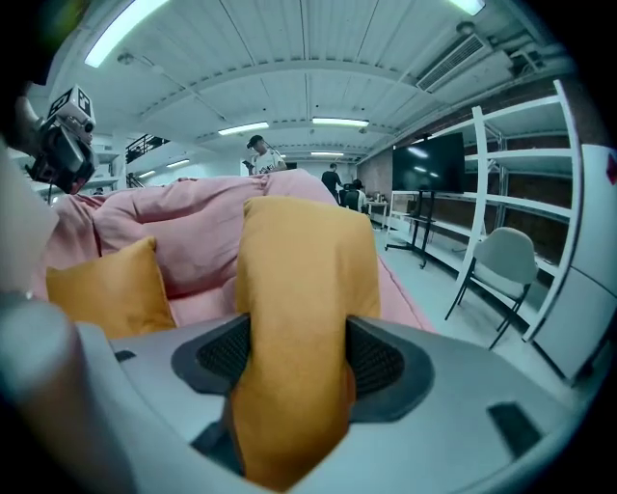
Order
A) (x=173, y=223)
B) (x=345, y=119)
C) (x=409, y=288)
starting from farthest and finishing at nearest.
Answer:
1. (x=345, y=119)
2. (x=409, y=288)
3. (x=173, y=223)

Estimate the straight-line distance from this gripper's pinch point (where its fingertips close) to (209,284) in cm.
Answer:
22.2

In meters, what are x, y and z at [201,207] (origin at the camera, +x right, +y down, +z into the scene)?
(-0.200, -0.079, 0.256)

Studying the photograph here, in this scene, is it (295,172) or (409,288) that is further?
(409,288)

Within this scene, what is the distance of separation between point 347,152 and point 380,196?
2.110 metres

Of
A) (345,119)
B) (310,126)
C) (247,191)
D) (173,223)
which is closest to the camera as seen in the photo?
(173,223)

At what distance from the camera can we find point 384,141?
11.080ft

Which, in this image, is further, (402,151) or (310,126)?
(310,126)

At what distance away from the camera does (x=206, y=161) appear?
13.987ft

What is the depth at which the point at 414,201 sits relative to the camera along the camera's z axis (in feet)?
7.657

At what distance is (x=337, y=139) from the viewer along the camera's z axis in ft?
12.835

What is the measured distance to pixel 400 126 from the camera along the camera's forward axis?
255.9 cm

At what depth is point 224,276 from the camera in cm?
25.9

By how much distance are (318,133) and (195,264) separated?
4753 millimetres

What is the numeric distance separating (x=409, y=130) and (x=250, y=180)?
3.967 metres

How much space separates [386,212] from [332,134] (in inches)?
109.34

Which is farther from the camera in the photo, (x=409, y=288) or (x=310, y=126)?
(x=310, y=126)

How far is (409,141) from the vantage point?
2.444 metres

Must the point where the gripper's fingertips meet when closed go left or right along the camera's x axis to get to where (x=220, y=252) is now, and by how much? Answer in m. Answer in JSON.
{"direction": "left", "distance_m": 0.147}

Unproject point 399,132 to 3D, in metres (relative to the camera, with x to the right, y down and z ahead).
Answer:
(2.404, -2.788, 2.605)

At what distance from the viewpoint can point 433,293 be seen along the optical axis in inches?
43.07

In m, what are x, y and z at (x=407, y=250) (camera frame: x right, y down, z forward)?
(1.805, 0.060, 2.154)

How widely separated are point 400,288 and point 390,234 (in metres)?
3.397

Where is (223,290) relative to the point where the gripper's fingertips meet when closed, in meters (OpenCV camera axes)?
(-0.139, 0.030, 0.143)

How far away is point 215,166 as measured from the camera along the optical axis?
4.387 metres

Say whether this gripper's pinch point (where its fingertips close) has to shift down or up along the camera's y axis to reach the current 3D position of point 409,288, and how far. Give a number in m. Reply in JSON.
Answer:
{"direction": "down", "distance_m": 0.364}

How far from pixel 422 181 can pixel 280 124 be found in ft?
11.202
